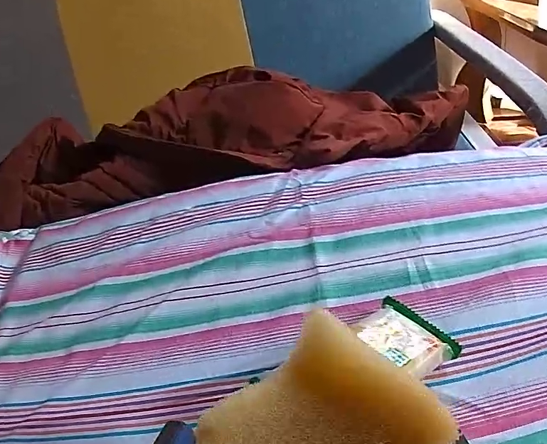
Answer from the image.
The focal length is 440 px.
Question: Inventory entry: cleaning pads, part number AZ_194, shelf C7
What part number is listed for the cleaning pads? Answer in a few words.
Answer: AZ_194

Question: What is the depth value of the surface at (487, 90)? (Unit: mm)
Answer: 1163

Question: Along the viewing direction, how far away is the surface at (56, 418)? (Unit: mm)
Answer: 250

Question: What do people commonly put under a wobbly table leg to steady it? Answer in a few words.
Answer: A folded piece of paper

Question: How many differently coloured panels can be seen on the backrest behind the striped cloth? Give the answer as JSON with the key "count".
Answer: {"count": 3}

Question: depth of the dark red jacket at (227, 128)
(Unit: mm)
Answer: 503

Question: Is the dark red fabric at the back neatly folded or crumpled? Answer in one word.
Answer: Crumpled

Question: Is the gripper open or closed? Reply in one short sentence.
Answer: The gripper looks open, with its tips spread apart.

